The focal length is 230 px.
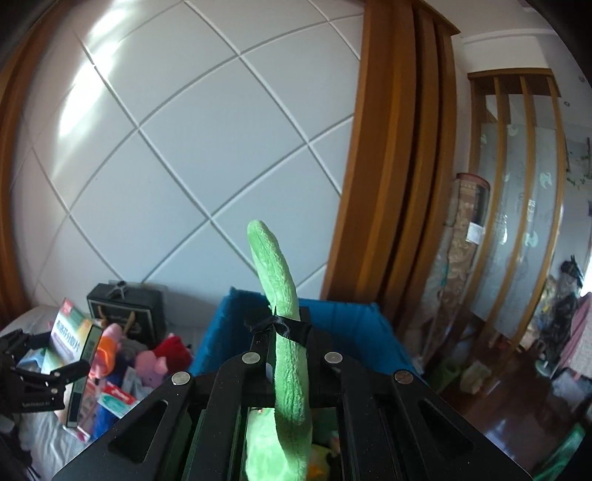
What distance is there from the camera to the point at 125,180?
1.932 ft

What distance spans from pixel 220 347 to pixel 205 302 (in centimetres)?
46.4

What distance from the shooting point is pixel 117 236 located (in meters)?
0.635

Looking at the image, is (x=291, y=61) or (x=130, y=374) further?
(x=291, y=61)

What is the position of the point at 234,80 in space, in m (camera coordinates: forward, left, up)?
(0.581, 0.189, 0.573)

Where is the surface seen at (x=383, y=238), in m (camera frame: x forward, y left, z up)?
(0.754, -0.319, 0.050)

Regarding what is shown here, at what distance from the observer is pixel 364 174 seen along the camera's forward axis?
2.291 feet

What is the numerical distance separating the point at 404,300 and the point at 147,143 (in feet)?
3.906

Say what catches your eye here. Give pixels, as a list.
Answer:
- green plush (285, 333)

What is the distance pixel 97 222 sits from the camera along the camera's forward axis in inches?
23.33

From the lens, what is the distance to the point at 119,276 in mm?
677

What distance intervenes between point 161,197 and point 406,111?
891 millimetres

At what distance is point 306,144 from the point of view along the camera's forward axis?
28.62 inches

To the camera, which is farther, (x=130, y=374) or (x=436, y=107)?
(x=436, y=107)

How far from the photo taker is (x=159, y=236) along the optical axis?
0.687m

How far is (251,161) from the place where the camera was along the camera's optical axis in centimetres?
69.8

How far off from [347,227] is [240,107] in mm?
541

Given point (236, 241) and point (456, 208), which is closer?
point (236, 241)
